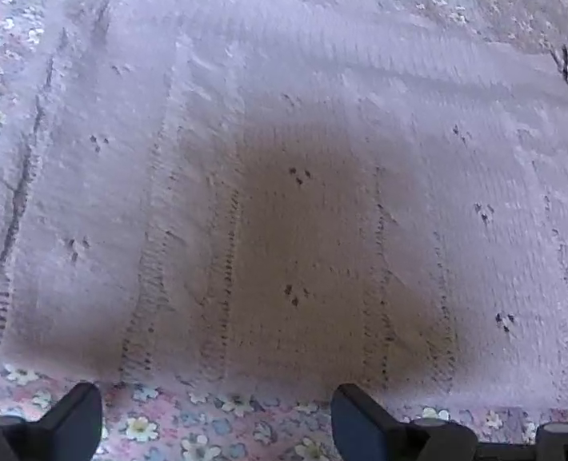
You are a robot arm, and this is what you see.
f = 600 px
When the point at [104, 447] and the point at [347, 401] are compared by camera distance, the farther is the point at [104, 447].
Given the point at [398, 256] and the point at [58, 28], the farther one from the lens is the point at [58, 28].
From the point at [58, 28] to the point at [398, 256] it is 195mm.
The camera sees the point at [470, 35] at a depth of 363mm.
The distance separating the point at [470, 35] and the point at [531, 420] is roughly 256mm.
